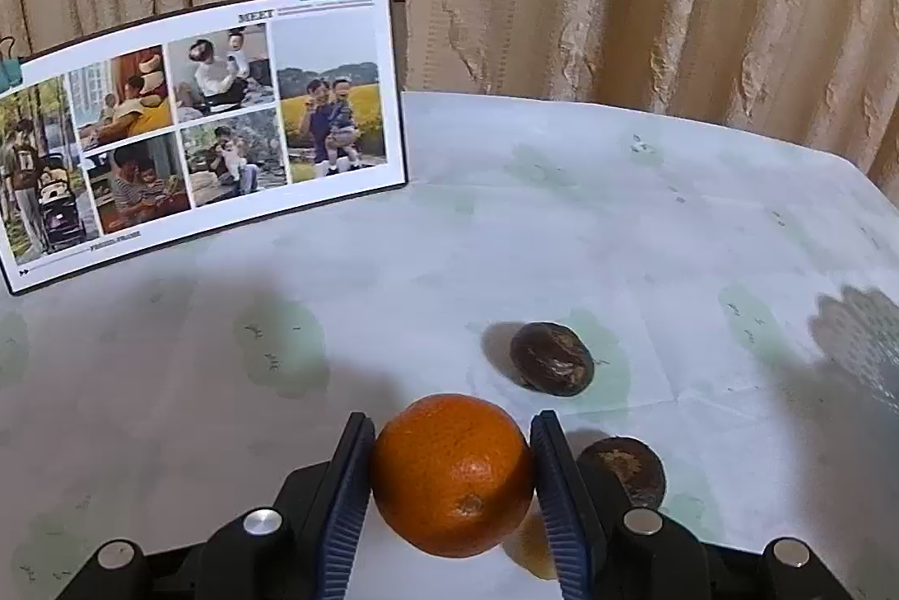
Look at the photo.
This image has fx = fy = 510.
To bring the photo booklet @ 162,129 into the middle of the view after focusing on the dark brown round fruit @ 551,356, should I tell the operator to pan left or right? Left.
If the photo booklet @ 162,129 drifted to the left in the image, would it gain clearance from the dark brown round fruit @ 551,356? Yes.
